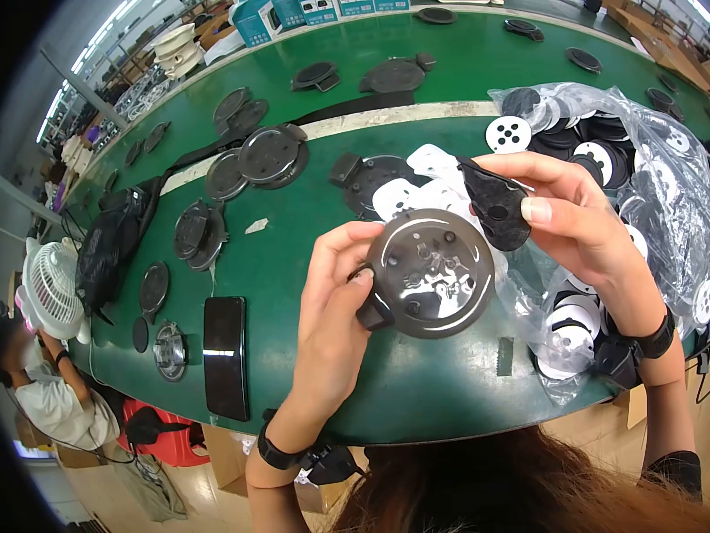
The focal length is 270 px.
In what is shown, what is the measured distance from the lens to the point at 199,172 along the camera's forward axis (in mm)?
420

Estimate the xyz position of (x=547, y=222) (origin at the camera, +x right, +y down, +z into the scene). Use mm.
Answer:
(95, -23, 109)

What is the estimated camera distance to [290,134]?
1.149ft

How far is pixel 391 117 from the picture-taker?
0.344 metres

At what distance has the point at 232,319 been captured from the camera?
0.311 m

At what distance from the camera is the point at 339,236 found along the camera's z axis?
0.178 m

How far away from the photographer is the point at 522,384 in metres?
0.224

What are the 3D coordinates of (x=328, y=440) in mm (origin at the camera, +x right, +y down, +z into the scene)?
(-32, 173, 233)

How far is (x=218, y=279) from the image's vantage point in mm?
346

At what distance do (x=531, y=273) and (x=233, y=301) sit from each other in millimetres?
334

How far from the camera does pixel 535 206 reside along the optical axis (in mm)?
109

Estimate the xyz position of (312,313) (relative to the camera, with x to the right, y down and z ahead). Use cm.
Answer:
(-2.6, 2.8, 16.4)

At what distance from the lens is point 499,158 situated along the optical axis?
5.34 inches

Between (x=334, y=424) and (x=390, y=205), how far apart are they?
24.8 centimetres

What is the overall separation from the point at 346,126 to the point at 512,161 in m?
0.283

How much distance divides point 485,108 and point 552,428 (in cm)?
96.7

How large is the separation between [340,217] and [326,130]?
0.492 ft
